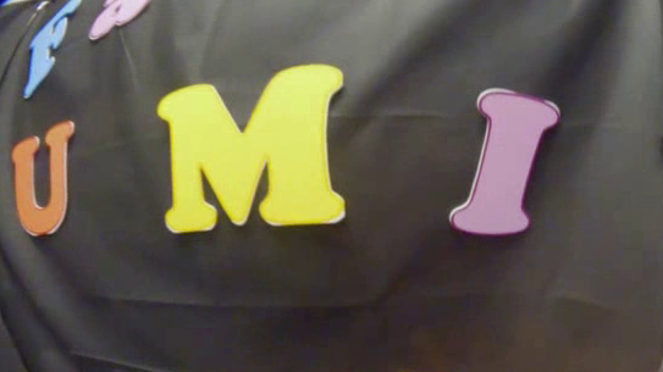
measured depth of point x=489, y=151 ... 60 centimetres
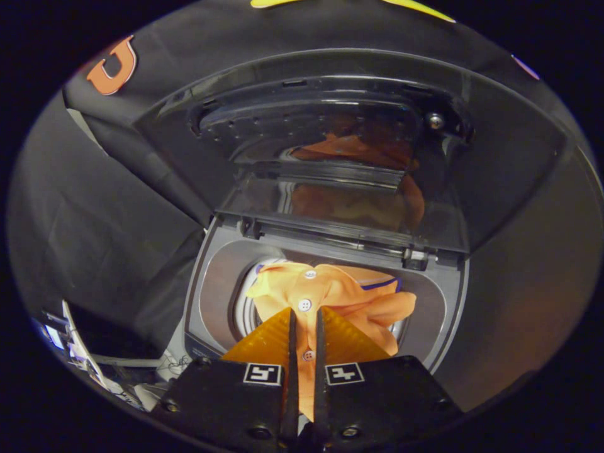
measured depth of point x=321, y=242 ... 24 centimetres
